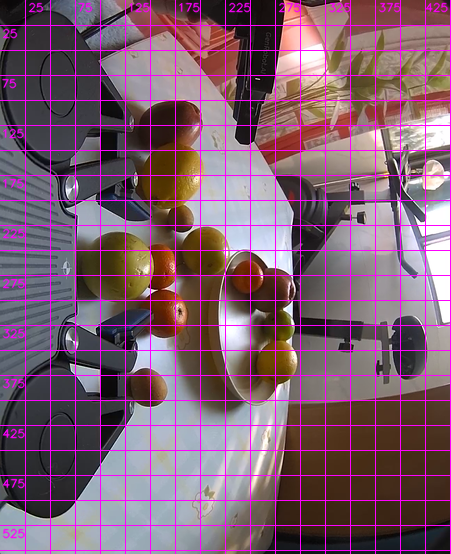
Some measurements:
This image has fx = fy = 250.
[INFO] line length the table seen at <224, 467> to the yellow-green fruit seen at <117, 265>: 0.27 meters
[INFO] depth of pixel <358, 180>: 1.25 meters
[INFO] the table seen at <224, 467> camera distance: 0.23 meters
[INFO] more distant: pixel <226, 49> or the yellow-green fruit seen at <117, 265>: pixel <226, 49>
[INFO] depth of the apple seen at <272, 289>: 0.32 meters
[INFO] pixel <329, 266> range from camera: 1.19 meters
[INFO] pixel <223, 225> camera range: 0.34 meters
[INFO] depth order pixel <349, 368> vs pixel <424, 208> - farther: pixel <424, 208>
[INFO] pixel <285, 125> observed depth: 0.80 meters
